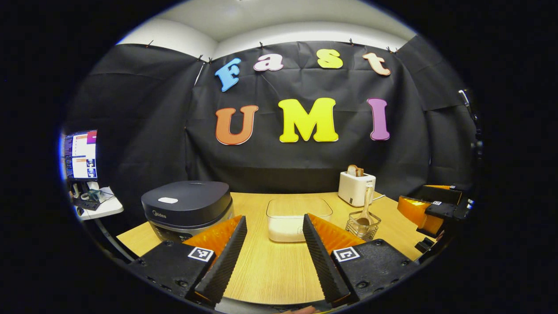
Straight-line distance, the pale oval button at pixel x=168, y=201 to point x=296, y=157? Use a full sentence. -> The pale oval button at pixel x=168, y=201 and point x=296, y=157 are 26.2 inches apart.
quick q: point x=229, y=250 farther from cam than the pale oval button at pixel x=168, y=201? -> no
Please report the distance between the lens and the dark rice cooker at pixel x=187, y=209. Use a full sentence. -> The dark rice cooker at pixel x=187, y=209 sits 7.0 inches from the camera.
Quick one: depth of point x=219, y=252? Use a full sentence. -> Point x=219, y=252 is at a depth of 2.7 inches.
distance the dark rice cooker at pixel x=187, y=209 and point x=250, y=180
Use a full sentence. -> Taking depth into account, the dark rice cooker at pixel x=187, y=209 and point x=250, y=180 are 25.9 inches apart.
What's the distance from my viewpoint to point x=277, y=232? Use a full sentence. -> Measured from the camera, point x=277, y=232 is 12.1 inches away.
